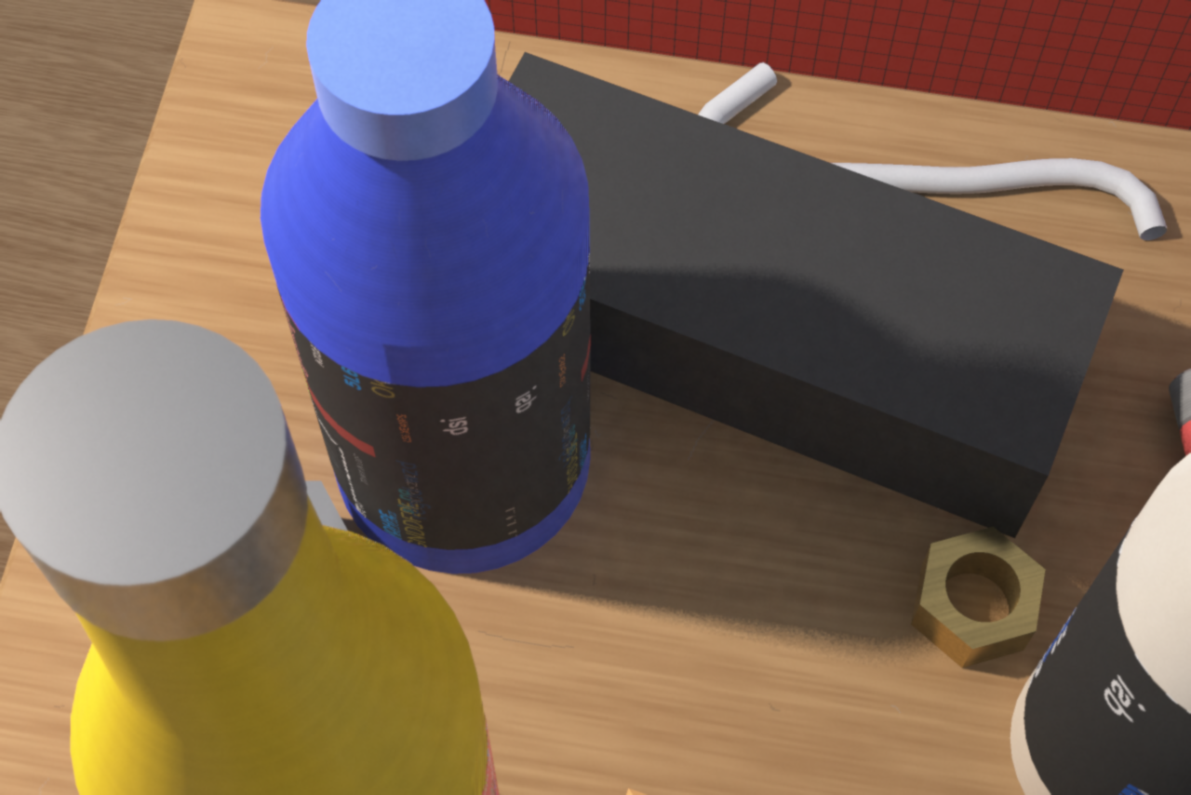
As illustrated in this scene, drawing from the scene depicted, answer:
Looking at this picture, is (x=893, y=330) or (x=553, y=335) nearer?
(x=553, y=335)

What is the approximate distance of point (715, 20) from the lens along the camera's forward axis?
39.61 inches

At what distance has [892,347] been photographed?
0.420 m

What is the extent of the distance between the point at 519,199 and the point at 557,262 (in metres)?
0.016

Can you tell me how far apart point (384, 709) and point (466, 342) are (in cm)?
9.9

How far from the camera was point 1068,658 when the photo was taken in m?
0.366

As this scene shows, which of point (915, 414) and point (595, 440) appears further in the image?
point (595, 440)

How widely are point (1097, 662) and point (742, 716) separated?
97 millimetres

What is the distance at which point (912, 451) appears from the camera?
423 mm

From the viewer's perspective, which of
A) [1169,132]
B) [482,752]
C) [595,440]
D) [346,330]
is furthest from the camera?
[1169,132]

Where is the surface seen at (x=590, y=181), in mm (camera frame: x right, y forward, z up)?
(-1, 439, 50)

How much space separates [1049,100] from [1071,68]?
0.030m

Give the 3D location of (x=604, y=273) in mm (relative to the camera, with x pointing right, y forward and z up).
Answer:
(2, 428, 28)

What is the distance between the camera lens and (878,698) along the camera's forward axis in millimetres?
422

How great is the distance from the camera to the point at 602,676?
16.68 inches

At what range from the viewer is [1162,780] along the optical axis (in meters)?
0.352

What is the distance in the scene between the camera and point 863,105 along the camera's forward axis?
492mm
